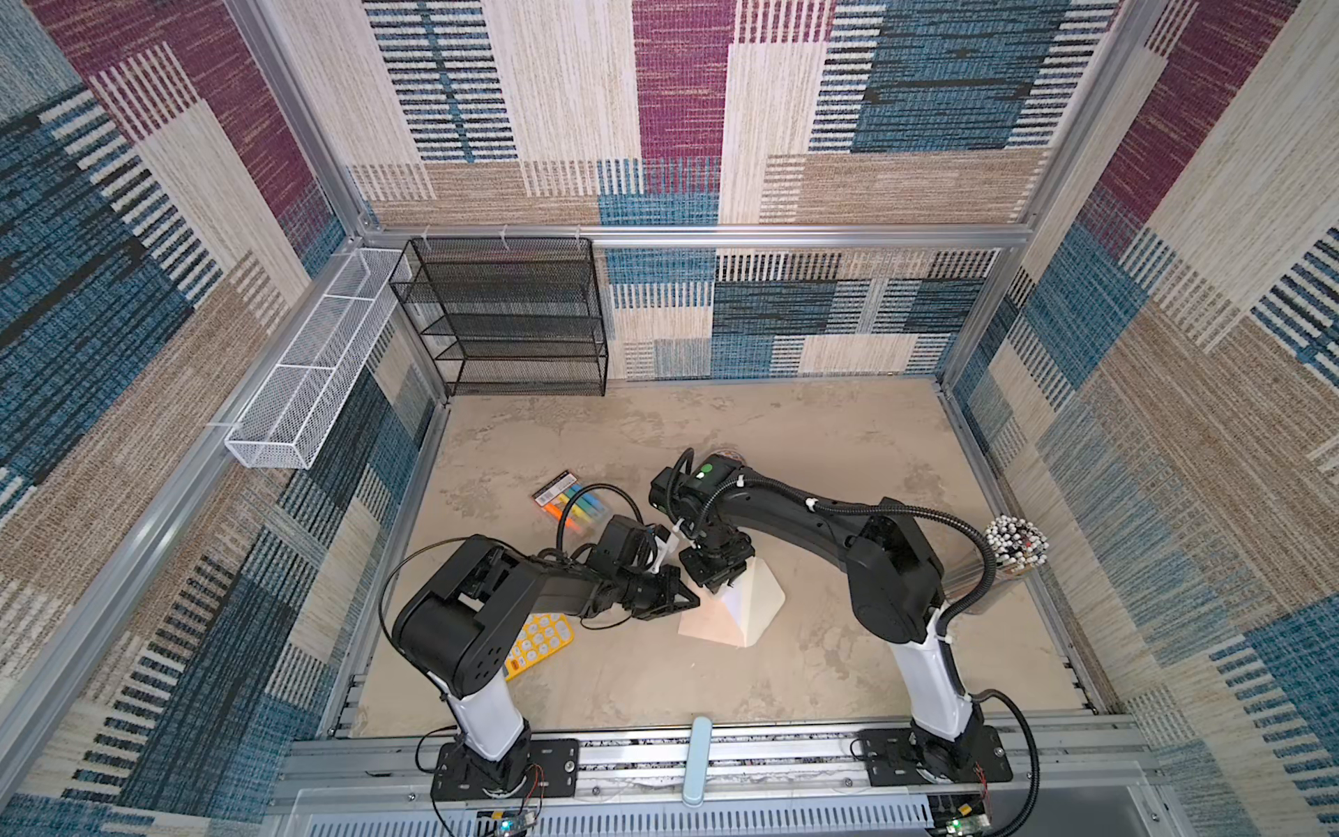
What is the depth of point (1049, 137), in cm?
85.2
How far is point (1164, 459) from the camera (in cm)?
71.4
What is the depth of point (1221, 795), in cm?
66.1
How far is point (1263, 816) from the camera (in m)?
0.616
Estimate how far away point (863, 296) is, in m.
1.100
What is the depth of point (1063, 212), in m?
0.887
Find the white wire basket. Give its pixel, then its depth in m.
(284, 425), 0.711 m
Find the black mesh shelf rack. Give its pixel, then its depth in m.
(496, 316), 1.112 m
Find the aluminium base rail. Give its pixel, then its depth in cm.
(820, 770), 74.8 cm
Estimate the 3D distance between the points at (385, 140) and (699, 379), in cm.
74.9
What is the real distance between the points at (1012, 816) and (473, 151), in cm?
124.5
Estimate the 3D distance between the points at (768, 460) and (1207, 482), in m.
0.634
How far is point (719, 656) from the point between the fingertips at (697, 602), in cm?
9.3
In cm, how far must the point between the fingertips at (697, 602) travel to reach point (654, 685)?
14.6
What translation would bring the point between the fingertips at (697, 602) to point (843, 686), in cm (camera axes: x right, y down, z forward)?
22.4, 10.7, -7.6
